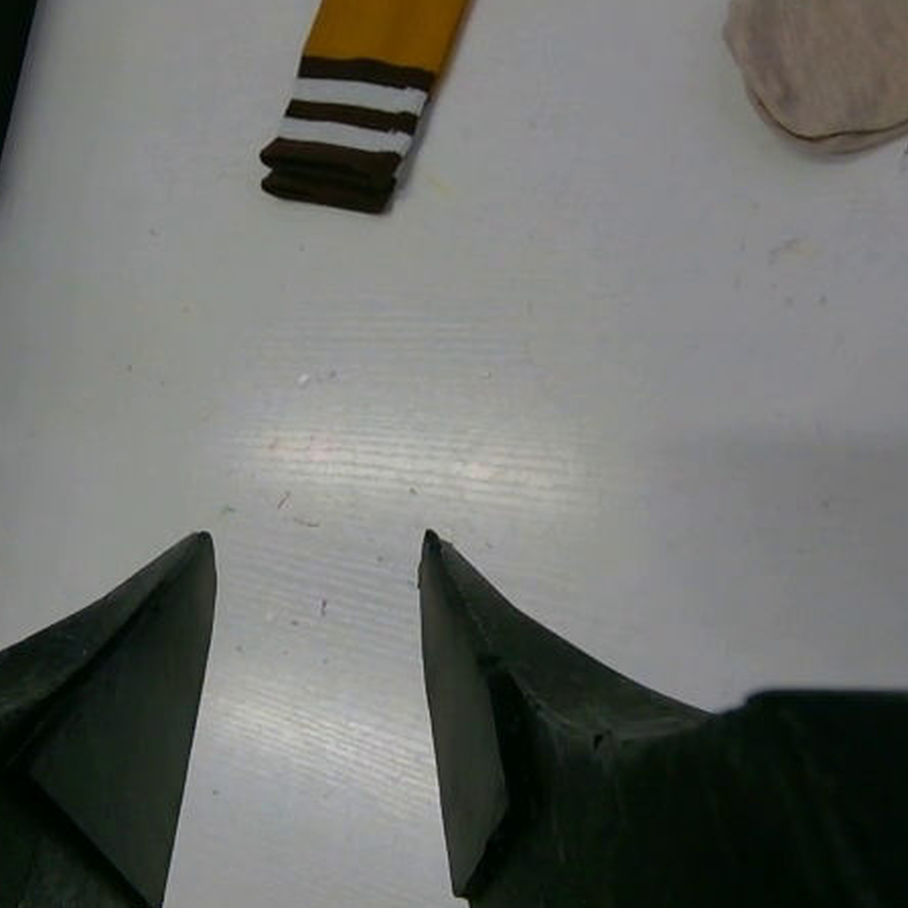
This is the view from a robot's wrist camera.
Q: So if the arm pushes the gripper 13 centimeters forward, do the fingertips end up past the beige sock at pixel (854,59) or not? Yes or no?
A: No
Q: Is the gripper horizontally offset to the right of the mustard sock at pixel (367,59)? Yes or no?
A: No
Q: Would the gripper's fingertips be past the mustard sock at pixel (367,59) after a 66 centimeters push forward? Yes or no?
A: Yes
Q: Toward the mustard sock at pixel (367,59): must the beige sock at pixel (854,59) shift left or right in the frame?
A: Left
